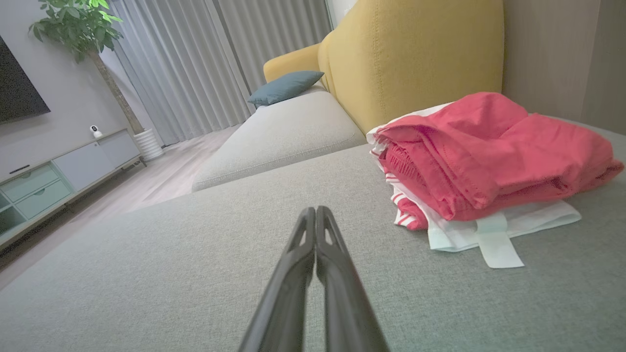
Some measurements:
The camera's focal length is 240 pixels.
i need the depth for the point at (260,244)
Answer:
The depth is 273 mm.
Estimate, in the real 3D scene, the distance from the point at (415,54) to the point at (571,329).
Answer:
About 536 mm, straight-line.
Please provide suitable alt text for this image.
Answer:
A gripper above a sofa seat beside a stack of folded clothing in a living room.
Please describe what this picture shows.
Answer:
The picture shows a gripper extending over a grey upholstered sofa with a yellow back, on which folded red and white clothing and a blue cushion rest, with a low cabinet, a potted plant and grey curtains in the background.
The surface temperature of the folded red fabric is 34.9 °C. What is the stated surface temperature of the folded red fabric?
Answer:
The stated surface temperature of the folded red fabric is 34.9 °C.
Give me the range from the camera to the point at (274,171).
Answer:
Somewhere near 490 mm.
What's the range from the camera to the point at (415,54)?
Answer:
The camera is 507 mm from the point at (415,54).
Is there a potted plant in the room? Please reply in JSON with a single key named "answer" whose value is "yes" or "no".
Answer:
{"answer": "yes"}
